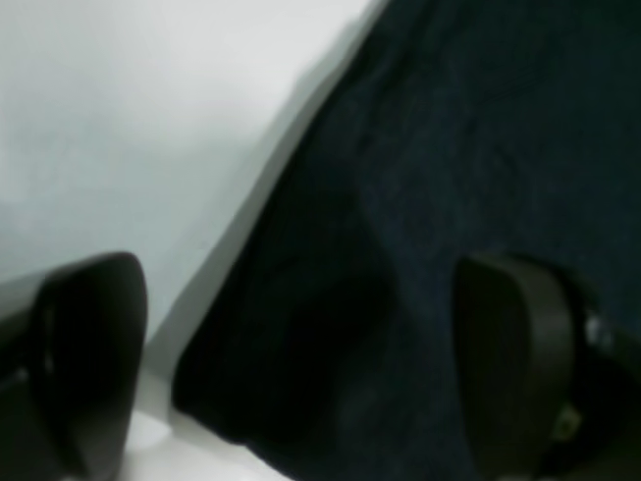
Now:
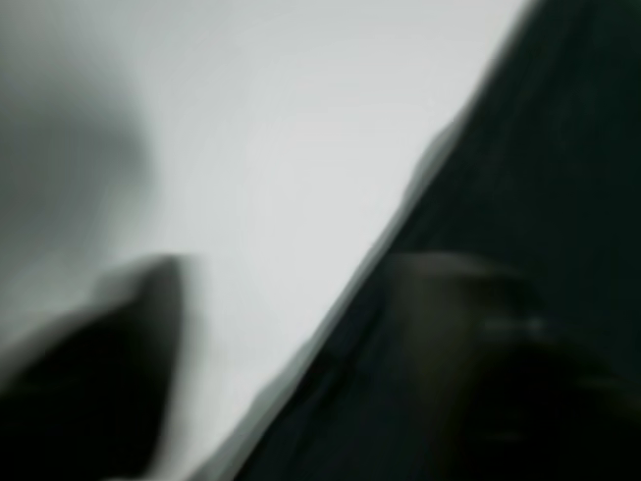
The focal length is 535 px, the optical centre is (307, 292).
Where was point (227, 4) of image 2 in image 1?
out of view
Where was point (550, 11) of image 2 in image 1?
out of view
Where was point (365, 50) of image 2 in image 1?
out of view
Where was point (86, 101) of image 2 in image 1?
out of view
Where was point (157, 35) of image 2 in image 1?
out of view
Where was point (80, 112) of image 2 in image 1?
out of view
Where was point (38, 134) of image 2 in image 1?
out of view
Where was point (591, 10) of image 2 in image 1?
out of view
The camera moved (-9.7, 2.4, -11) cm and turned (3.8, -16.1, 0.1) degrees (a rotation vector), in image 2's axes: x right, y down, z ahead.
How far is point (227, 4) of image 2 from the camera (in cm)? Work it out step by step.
Match in image 1: out of view, so can't triangulate
Depth by eye: about 23.9 cm
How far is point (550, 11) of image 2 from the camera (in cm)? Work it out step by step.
Match in image 1: out of view, so can't triangulate
Depth by eye: about 25.8 cm
